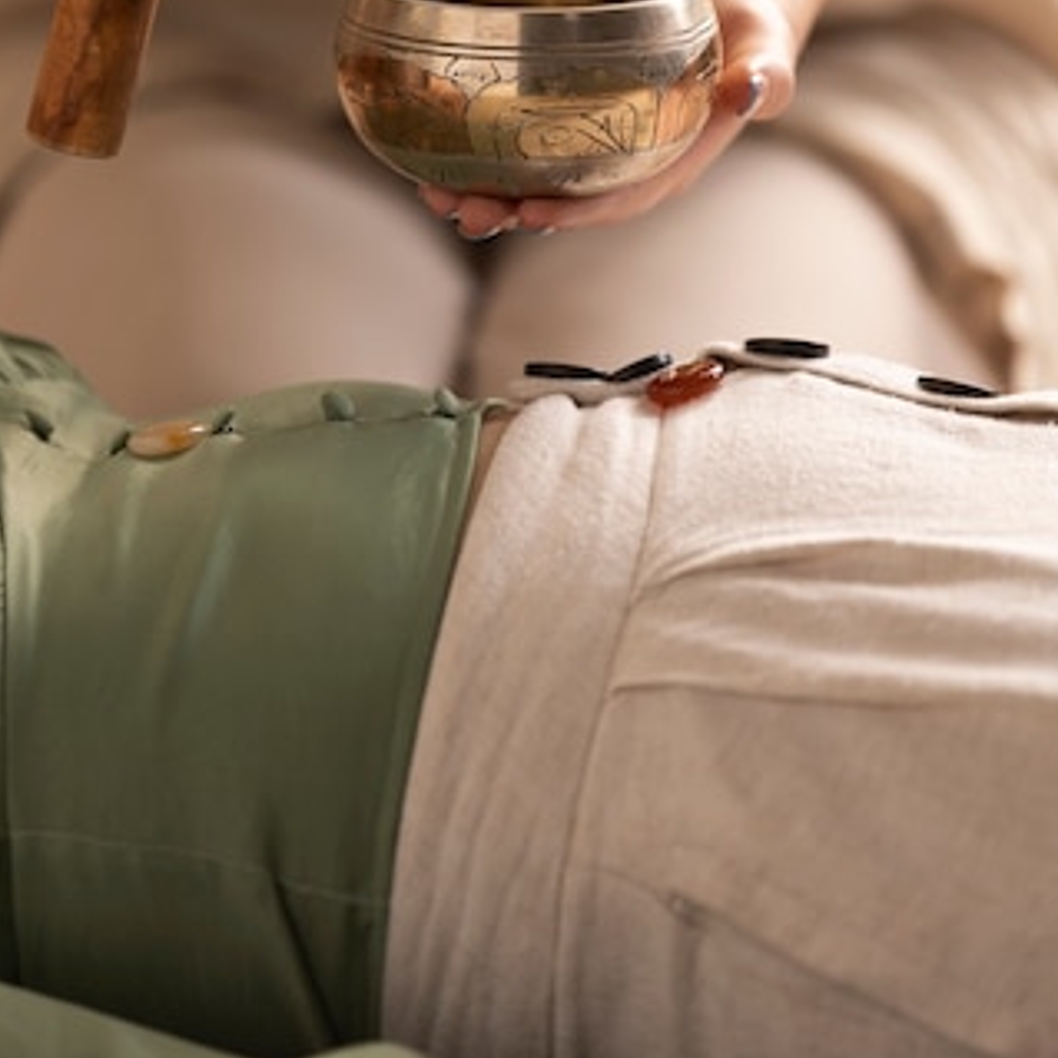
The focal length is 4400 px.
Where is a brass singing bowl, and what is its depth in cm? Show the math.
Pixel: (525, 64)
Edge pixels: (339, 61), (721, 64)
Apparent span = √((721 - 339)² + (64 - 61)²) = 382 px
Real span ≈ 10.2 cm
Distance = focal length × real span / apparent span = 4400 × 10.2 / 382 = 117.5 cm
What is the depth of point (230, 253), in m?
1.578
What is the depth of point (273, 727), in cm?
107.9
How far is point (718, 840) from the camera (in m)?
1.033
